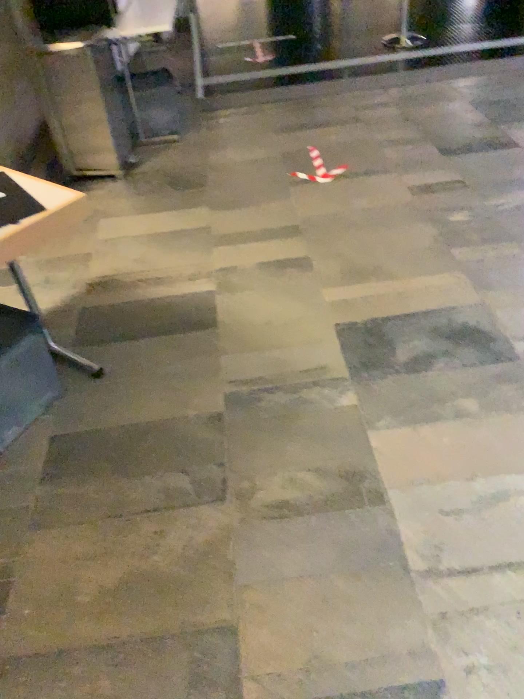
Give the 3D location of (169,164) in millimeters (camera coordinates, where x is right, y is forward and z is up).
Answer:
(-588, 3723, 1143)

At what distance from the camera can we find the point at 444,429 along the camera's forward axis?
1.84 m

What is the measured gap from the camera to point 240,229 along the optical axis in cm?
295

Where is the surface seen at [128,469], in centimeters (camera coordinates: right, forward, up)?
(-42, 185, -41)

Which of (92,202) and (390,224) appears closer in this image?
(390,224)

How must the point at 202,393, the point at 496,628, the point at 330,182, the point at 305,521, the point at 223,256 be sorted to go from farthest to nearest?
the point at 330,182 > the point at 223,256 > the point at 202,393 > the point at 305,521 > the point at 496,628

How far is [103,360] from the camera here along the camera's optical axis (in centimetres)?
228

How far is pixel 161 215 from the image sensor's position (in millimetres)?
3168

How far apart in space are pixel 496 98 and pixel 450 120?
2.19 feet

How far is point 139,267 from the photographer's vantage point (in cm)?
277

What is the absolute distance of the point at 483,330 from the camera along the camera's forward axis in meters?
2.20

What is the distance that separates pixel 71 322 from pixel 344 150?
2.06 m

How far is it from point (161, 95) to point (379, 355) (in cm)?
282

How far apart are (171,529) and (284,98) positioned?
13.4 ft

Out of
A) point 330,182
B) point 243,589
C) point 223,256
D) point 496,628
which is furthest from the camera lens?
point 330,182

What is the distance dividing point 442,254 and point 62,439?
5.86 feet

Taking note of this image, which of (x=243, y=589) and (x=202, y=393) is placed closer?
(x=243, y=589)

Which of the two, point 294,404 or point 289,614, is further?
point 294,404

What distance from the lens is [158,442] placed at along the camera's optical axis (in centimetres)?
192

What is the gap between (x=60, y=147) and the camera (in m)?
3.57

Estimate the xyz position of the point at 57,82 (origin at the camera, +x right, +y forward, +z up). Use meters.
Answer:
(-1.14, 3.26, 1.46)

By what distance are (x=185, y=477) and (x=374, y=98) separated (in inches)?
142

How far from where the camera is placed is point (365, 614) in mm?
1419
